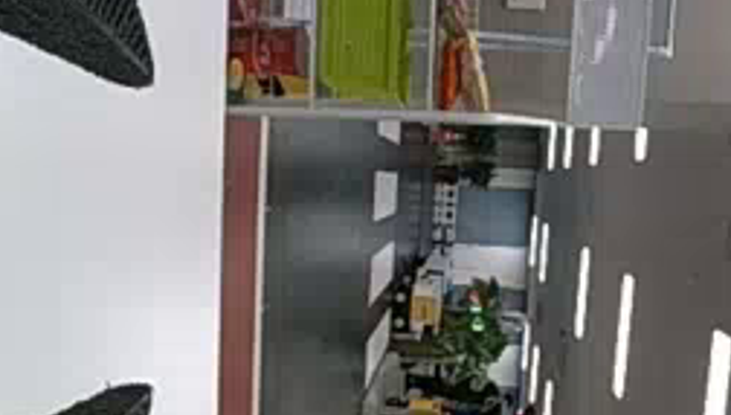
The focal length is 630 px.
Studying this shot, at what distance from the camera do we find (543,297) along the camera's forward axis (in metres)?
8.630

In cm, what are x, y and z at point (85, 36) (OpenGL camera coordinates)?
(-7.2, 4.4, -16.8)

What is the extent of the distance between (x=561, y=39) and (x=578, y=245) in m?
7.152

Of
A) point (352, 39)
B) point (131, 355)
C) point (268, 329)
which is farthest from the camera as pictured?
point (268, 329)

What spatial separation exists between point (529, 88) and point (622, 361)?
503.3 centimetres

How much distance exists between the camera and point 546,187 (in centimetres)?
861.2

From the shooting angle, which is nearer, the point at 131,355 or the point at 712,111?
the point at 131,355

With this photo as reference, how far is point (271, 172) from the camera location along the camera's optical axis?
10.708ft

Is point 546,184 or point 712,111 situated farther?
point 546,184

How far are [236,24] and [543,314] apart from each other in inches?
310.22

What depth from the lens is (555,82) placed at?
2048 mm

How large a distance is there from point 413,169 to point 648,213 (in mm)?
3552

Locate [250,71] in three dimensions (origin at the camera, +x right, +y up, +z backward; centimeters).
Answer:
(-27.7, 33.2, -156.6)

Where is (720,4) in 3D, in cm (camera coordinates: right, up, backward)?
(111.3, 63.6, -192.5)

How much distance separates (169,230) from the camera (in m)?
0.477

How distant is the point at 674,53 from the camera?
1.953m

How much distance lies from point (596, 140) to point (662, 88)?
21.405 ft

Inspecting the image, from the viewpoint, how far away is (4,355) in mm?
314

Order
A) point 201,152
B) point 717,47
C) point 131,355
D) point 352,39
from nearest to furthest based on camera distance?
point 131,355
point 201,152
point 352,39
point 717,47

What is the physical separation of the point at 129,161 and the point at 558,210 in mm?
8612

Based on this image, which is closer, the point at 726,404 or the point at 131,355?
the point at 131,355

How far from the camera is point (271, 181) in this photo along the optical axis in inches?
128.71

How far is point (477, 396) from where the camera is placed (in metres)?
7.147
